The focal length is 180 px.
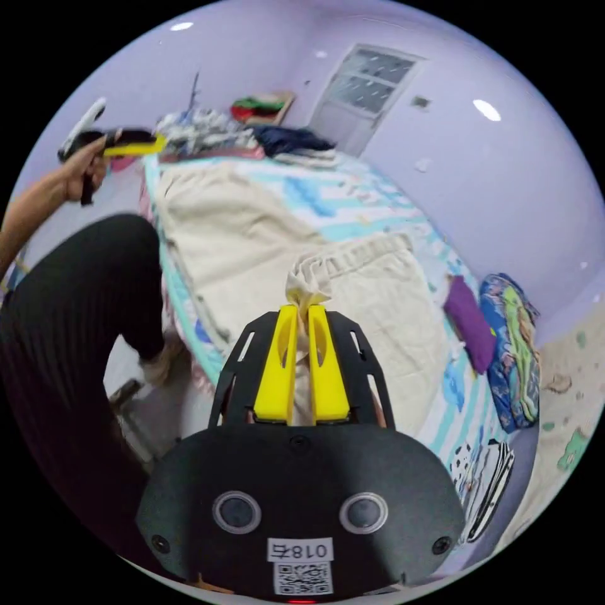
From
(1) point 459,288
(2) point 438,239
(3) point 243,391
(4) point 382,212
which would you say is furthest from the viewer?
(2) point 438,239

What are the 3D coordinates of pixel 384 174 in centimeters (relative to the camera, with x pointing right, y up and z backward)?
(67.2, 108.6, -111.0)

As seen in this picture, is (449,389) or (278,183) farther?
(278,183)

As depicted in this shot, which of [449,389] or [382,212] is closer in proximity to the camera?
[449,389]

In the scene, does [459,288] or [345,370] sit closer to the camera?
[345,370]

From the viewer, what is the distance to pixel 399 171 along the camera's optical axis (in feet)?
3.305

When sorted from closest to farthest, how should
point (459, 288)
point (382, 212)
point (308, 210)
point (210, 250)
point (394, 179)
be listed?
point (210, 250)
point (308, 210)
point (459, 288)
point (382, 212)
point (394, 179)

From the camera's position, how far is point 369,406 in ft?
0.196

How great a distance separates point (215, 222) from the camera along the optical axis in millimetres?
244

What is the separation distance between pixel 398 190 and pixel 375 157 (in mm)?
391

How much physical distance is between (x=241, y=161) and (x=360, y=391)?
63.2cm

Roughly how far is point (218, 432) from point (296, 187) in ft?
1.840

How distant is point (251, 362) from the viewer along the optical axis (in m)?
0.077

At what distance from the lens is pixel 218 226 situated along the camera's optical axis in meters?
0.246

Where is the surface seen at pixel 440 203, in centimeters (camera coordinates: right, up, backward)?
(98.9, 74.5, -90.0)

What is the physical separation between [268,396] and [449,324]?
0.586 meters

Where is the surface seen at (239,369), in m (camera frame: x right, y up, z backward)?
(-0.028, -0.028, -0.074)

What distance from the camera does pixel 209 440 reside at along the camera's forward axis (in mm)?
43

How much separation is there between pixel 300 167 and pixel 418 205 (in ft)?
3.417

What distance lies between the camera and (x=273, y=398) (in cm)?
6.4

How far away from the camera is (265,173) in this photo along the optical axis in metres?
0.428

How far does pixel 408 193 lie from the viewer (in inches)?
41.41

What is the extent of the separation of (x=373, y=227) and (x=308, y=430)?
0.581m
